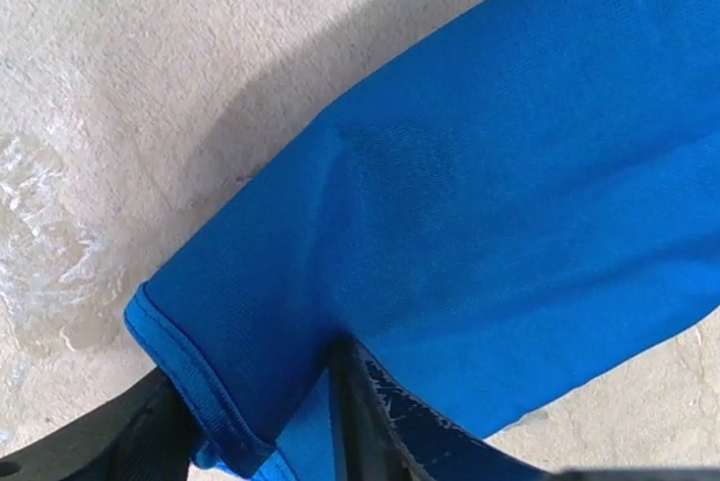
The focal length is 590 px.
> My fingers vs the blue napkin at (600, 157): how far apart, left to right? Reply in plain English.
Roughly 7.4 centimetres to the right.
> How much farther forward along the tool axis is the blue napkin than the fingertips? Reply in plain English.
Approx. 2.2 centimetres.
